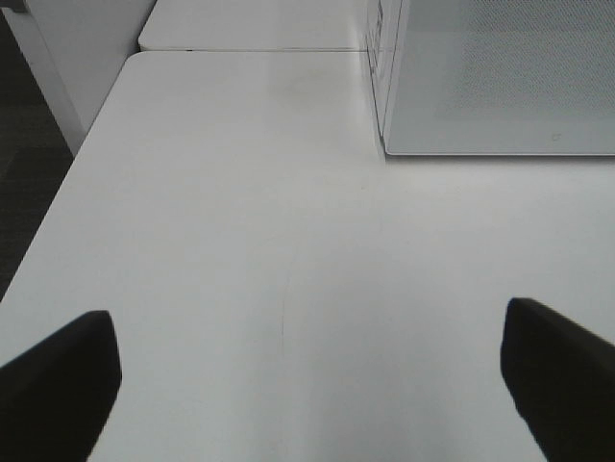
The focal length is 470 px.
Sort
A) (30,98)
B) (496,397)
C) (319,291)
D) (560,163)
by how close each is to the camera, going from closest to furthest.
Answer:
(496,397) → (319,291) → (560,163) → (30,98)

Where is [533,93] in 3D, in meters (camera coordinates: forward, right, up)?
(0.473, 0.225, 0.115)

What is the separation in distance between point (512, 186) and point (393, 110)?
158 mm

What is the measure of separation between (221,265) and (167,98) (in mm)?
293

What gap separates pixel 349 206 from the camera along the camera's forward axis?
19.72 inches

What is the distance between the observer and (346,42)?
73.4cm

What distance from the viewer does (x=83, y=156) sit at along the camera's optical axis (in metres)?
0.56

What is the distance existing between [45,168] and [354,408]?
1552 mm

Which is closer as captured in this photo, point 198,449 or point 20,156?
point 198,449

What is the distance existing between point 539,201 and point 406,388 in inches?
10.28

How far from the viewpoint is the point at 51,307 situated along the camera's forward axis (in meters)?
0.42

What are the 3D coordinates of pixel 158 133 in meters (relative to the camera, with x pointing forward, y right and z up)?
(0.586, -0.182, 0.094)

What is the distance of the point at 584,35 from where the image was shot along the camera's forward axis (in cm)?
42.5

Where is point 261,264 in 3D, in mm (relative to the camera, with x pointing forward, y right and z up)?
(450, -42, -51)

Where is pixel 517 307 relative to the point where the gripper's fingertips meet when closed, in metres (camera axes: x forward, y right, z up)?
(-0.008, 0.050, 0.009)

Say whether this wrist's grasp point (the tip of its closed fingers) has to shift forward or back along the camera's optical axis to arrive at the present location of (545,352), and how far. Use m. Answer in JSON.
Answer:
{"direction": "back", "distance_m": 0.020}

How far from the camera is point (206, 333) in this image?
401 millimetres

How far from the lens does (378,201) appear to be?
19.89 inches

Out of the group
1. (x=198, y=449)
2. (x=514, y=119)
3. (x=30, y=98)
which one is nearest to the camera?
(x=198, y=449)

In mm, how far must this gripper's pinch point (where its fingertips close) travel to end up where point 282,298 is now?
307

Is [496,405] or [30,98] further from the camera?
[30,98]

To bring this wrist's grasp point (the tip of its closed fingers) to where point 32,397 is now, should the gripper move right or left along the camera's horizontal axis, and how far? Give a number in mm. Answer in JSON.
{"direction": "left", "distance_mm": 49}

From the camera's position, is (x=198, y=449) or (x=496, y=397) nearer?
(x=198, y=449)

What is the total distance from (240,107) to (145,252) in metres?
0.25

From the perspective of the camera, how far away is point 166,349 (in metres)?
0.39

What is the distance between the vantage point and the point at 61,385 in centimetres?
9.5
